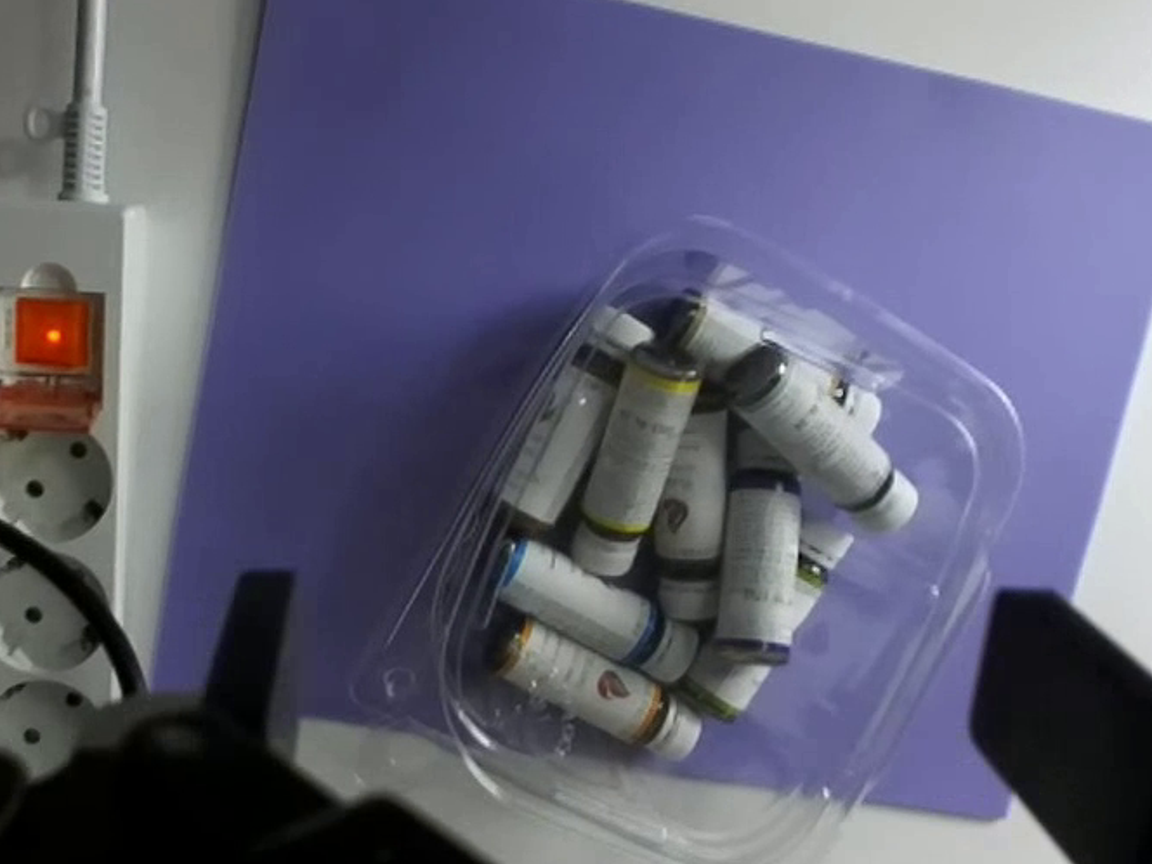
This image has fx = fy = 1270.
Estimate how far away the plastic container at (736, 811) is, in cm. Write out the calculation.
Physical size ≈ 21.8 cm
Edges: (563, 823), (863, 297)
Size in pixels = sqrt((863 - 563)^2 + (823 - 297)^2) = 606 px
Distance from the camera = focal length * physical size / size in pixels = 1270 * 21.8 / 606 = 45.7 cm
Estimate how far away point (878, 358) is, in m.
0.449
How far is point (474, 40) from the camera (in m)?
0.415
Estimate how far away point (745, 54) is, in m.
0.424
